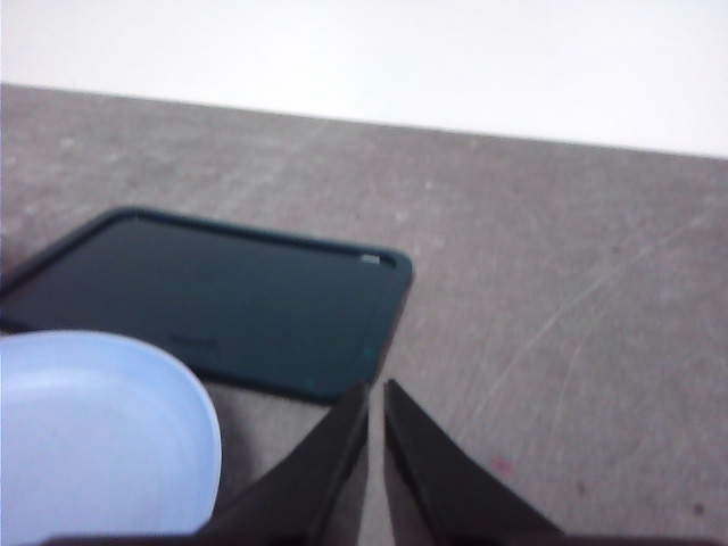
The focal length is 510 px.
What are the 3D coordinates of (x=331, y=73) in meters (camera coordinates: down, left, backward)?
(-0.269, 0.057, -0.700)

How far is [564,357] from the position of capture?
32.3 cm

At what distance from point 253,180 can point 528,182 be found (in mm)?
296

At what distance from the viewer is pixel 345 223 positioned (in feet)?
1.503

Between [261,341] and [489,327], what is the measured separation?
0.150m

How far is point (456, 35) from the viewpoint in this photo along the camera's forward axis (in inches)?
25.52

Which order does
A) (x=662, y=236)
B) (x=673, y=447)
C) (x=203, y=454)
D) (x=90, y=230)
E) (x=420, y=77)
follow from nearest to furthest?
(x=203, y=454), (x=673, y=447), (x=90, y=230), (x=662, y=236), (x=420, y=77)

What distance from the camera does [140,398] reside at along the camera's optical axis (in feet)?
0.912

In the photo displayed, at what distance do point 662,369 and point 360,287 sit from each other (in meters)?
0.200

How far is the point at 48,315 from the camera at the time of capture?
326 millimetres

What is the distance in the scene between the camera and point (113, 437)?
25.8cm

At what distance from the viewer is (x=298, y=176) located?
545 mm

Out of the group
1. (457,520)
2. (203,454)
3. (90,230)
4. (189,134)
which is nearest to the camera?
(457,520)

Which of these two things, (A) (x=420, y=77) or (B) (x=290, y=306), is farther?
(A) (x=420, y=77)

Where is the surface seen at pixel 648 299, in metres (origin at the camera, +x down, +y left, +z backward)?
(0.021, -0.203, -0.383)

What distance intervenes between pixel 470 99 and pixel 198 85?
387 mm

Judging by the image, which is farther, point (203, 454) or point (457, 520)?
point (203, 454)

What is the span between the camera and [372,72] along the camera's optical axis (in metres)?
0.690

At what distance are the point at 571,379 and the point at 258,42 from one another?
605 millimetres

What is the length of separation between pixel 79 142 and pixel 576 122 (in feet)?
2.007

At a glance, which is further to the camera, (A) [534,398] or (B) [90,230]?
(B) [90,230]

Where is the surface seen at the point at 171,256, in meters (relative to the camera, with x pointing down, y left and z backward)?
(-0.011, 0.152, -0.387)

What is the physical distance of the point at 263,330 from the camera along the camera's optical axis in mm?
321
